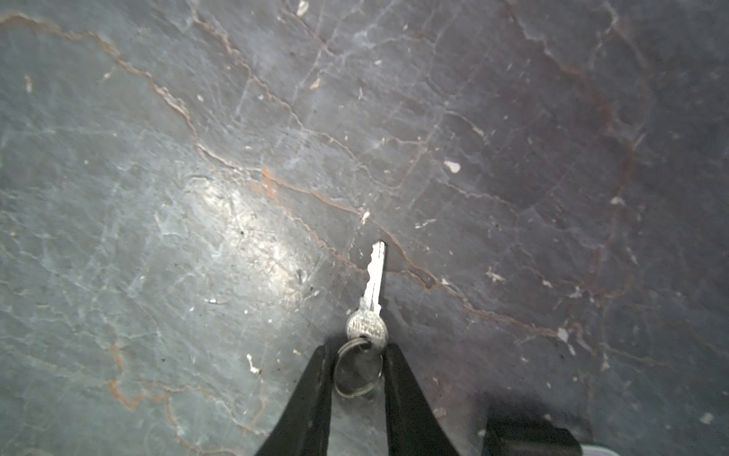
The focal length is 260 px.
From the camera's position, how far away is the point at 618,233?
0.090 metres

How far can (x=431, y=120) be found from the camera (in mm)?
88

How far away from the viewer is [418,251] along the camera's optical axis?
9.3 cm

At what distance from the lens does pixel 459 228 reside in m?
0.092

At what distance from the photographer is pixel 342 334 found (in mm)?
98

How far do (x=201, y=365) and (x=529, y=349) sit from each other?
127mm

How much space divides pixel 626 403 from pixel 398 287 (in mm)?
97

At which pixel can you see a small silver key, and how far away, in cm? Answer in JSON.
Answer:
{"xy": [371, 296], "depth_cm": 9.6}

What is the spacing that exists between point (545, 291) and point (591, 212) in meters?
0.030

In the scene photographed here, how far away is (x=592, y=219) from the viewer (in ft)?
0.295

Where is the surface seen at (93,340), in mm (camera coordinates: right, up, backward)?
(-106, -46, -102)

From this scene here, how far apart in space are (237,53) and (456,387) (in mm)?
140

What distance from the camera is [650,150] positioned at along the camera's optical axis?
3.40 inches

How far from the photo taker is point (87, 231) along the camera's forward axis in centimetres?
9.7

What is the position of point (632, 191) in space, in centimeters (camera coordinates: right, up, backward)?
(9.5, 0.9, -8.8)
